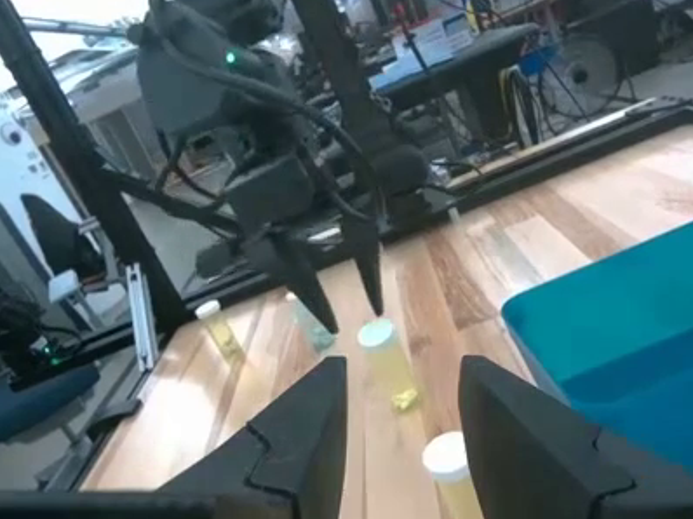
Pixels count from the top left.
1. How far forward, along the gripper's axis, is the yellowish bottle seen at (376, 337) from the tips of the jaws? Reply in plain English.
The forward offset of the yellowish bottle seen at (376, 337) from the gripper's fingertips along the gripper's axis is 10.5 in.
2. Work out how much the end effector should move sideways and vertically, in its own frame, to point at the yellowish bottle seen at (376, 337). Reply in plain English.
The sideways and vertical offset from the gripper's axis to the yellowish bottle seen at (376, 337) is 0.3 in to the right and 4.9 in down.
